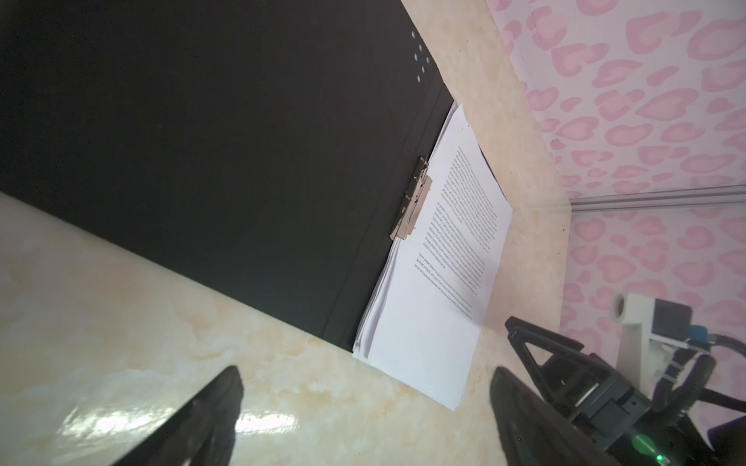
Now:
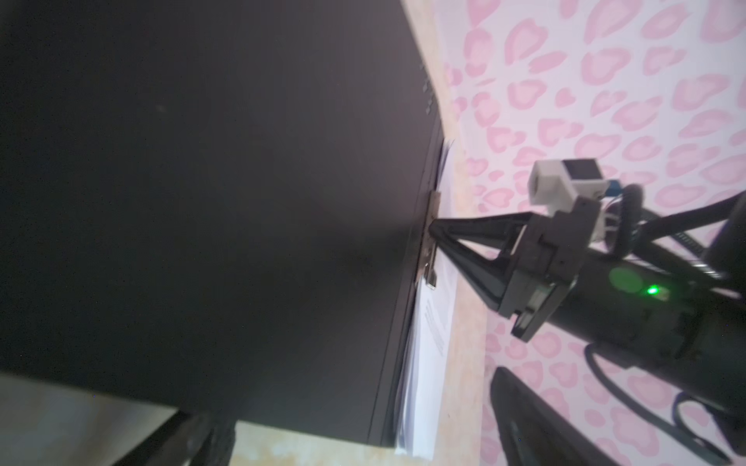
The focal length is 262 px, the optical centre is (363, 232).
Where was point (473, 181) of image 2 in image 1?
[540, 116]
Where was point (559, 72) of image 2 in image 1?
out of view
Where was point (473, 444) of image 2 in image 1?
hidden
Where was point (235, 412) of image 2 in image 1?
on the gripper
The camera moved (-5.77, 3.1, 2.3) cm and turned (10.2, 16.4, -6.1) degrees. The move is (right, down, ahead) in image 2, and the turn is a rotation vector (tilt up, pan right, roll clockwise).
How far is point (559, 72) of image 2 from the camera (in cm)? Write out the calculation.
In image 1: out of view, so can't triangulate
Estimated depth ≈ 45.6 cm
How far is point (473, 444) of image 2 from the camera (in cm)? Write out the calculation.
In image 1: hidden, so can't triangulate
Estimated depth ≈ 56.2 cm
